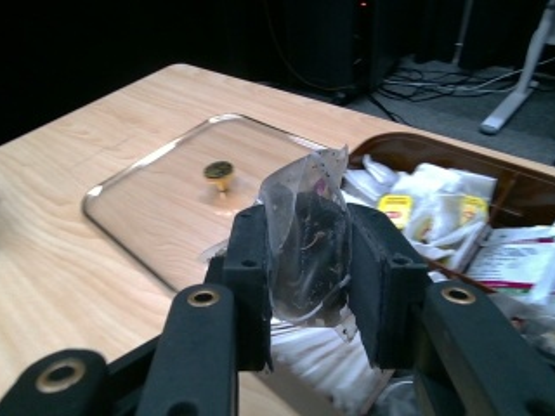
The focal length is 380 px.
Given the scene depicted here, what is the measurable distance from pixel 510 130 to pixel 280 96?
1390 mm

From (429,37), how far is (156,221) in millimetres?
2107

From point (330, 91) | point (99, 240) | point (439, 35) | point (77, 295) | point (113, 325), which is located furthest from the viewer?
point (439, 35)

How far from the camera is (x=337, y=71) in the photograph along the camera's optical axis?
1.741 meters

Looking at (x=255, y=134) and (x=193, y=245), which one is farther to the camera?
(x=255, y=134)

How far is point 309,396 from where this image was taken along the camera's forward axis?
0.219 m

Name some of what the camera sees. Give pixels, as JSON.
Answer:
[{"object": "clear tea sachet", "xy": [307, 243]}]

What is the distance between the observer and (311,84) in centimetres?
181.7

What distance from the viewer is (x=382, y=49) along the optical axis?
70.31 inches

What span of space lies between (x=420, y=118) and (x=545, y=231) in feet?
5.075

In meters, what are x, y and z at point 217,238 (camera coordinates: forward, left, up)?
(0.371, 0.059, -0.030)

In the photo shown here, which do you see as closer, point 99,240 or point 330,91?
point 99,240

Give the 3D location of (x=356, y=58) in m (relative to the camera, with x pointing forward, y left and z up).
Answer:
(1.742, -0.364, 0.694)

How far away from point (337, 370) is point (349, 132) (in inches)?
13.26

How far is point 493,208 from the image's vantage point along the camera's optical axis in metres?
0.331

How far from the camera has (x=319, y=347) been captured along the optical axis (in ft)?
0.751

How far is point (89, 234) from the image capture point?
394mm

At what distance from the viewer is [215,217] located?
0.394 meters
